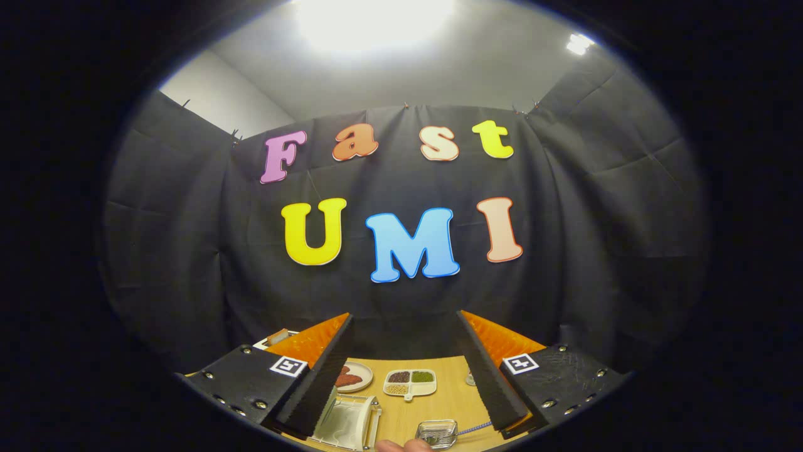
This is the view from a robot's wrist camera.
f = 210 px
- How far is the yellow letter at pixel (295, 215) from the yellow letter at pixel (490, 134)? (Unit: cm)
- Somewhere around 99.4cm.
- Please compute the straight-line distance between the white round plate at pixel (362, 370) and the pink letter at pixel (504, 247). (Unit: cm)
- It comes to 73.7cm.
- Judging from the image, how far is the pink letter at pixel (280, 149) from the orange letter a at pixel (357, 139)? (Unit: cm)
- Approximately 42.5cm.
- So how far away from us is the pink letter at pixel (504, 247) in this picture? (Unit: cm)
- 74.4cm.
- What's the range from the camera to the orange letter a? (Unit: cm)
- Depth: 83.1cm.
